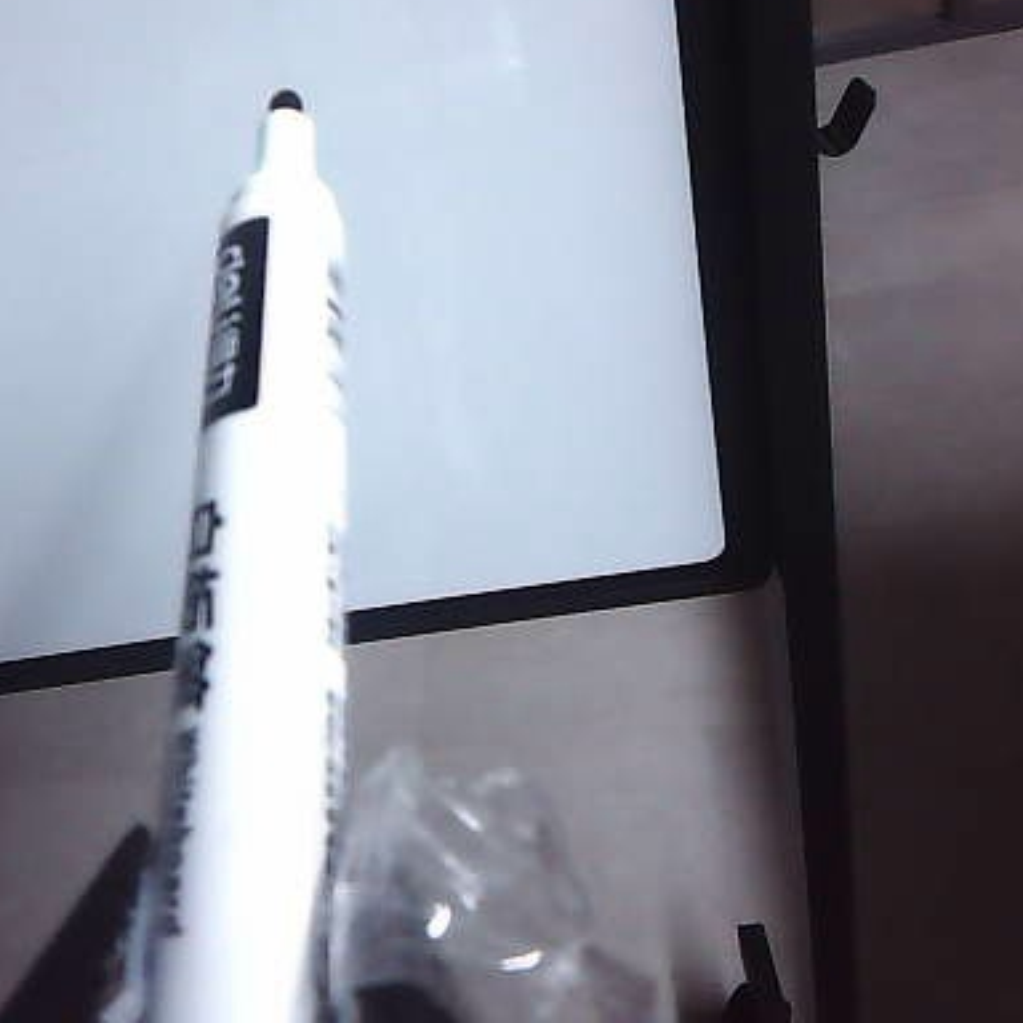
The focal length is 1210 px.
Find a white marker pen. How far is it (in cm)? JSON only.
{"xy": [238, 915], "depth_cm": 8.4}
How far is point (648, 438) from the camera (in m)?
0.450
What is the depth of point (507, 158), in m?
0.401
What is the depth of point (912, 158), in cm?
244.4
